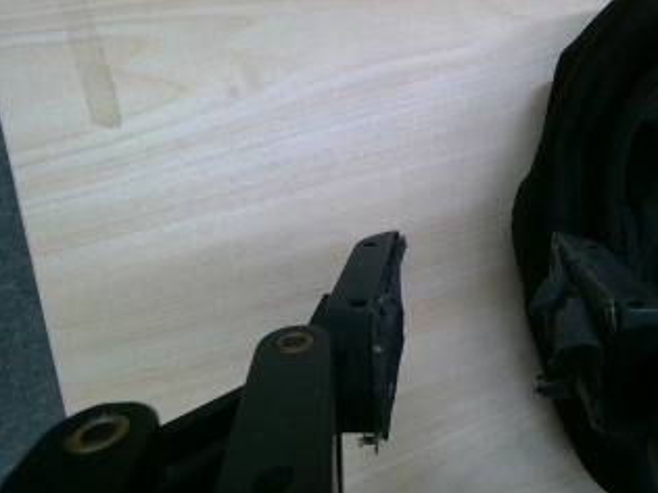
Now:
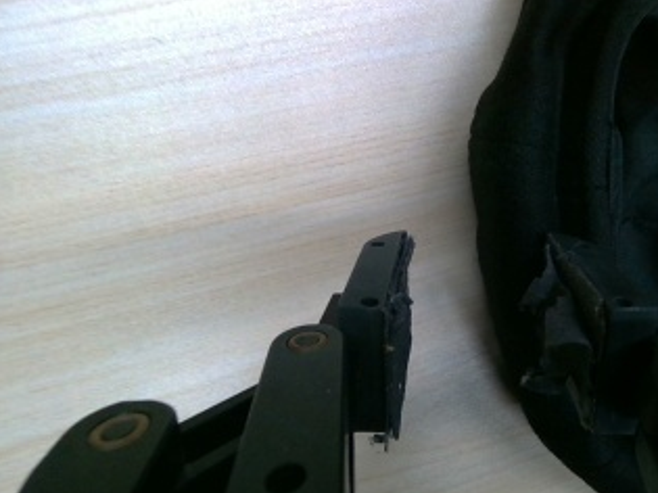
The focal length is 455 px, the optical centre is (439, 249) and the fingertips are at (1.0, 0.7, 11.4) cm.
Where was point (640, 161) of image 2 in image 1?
[651, 231]
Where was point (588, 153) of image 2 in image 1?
[610, 227]
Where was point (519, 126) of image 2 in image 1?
[550, 209]
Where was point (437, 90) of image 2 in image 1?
[482, 185]
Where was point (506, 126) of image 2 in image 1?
[540, 209]
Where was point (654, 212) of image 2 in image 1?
out of view
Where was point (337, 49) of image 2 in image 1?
[403, 160]
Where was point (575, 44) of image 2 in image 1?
[592, 144]
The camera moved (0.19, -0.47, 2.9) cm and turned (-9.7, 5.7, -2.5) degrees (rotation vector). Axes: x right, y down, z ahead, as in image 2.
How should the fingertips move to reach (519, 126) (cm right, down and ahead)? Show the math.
Match in image 1: (550, 209)
Lens distortion: small
Without the rotation = (550, 209) rotated by (9.7, -5.7, 2.5) degrees = (509, 135)
Disparity in x = 509 − 519 = -10 px
Pixels from centre = 509 − 439 = 70 px
Depth = (focal length × move right − pixels from centre × move ahead) / disparity = (455 × 0.19 − 70 × 2.9) / (-10) = (86.45 − 203) / (-10) = -116.55 / (-10) = 11.7 cm
Right of the camera = (x − centre x) × depth / focal length = (519 − 439) × 11.7 / 455 = 2.1 cm
Down from the camera = (y − centre y) × depth / focal length = (126 − 249) × 11.7 / 455 = -3.2 cm
From the fingertips = (right, down, depth) − fingertips = (2.1, -3.2, 11.7) − (1.0, 0.7, 11.4) = (1.1, -3.9, 0.3) cm
Between the fingers? no
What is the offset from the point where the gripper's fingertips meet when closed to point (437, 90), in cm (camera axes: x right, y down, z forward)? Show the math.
Match in image 1: (482, 185)
Lens distortion: small
Without the rotation = (482, 185) rotated by (9.7, -5.7, 2.5) degrees = (442, 105)
Disparity in y = 105 − 90 = 15 px
Pixels from centre = 105 − 249 = -144 px
Depth = (focal length × move down − pixels from centre × move ahead) / disparity = (455 × (-0.47) − (-144) × 2.9) / 15 = (-213.85 − (-417.6)) / 15 = 203.75 / 15 = 13.6 cm
Right of the camera = (x − centre x) × depth / focal length = (437 − 439) × 13.6 / 455 = -0.1 cm
Down from the camera = (y − centre y) × depth / focal length = (90 − 249) × 13.6 / 455 = -4.8 cm
From the fingertips = (right, down, depth) − fingertips = (-0.1, -4.8, 13.6) − (1.0, 0.7, 11.4) = (-1.1, -5.5, 2.2) cm
Between the fingers? no
